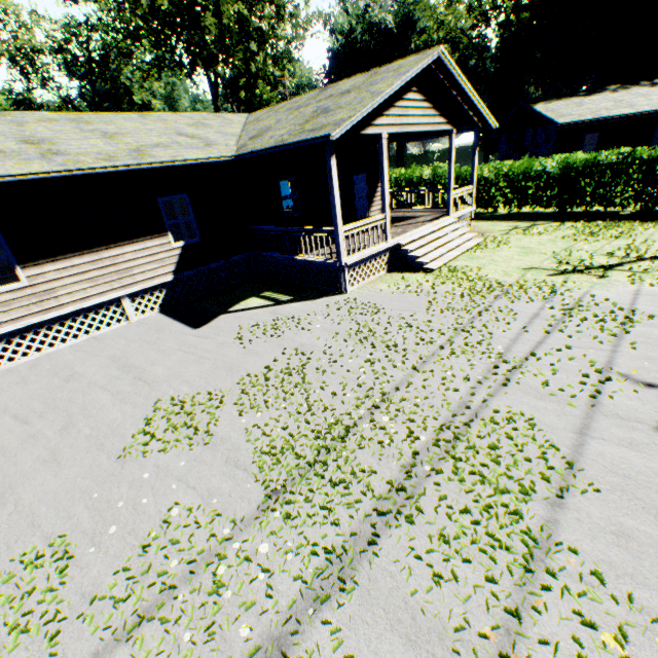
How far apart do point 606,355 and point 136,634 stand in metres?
8.01

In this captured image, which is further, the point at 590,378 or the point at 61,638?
the point at 590,378

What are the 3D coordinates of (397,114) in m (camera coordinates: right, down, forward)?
(2.20, -6.89, 10.58)

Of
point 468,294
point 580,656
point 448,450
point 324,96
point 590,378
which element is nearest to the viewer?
point 580,656

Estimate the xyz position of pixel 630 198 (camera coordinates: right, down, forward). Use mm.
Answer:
(13880, -5982, 15133)

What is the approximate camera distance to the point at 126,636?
316 cm

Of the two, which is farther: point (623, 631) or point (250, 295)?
point (250, 295)

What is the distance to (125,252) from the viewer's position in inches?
404

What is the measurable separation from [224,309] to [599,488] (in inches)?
390

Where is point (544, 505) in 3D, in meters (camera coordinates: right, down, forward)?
(2.48, 2.03, 3.79)

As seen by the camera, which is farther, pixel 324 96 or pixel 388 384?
pixel 324 96

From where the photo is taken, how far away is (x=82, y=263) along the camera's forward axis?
375 inches

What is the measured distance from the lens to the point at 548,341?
6.78 meters

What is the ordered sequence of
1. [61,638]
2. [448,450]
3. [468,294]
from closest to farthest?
[61,638]
[448,450]
[468,294]

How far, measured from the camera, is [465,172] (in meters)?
19.6

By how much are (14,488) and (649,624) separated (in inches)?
307

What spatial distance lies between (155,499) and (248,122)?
1594 centimetres

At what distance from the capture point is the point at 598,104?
24.9m

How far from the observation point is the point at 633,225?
13547 mm

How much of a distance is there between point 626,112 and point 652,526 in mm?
31429

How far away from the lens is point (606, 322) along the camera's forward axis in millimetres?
7090

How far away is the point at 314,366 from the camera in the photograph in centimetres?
705

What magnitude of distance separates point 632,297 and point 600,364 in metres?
3.60
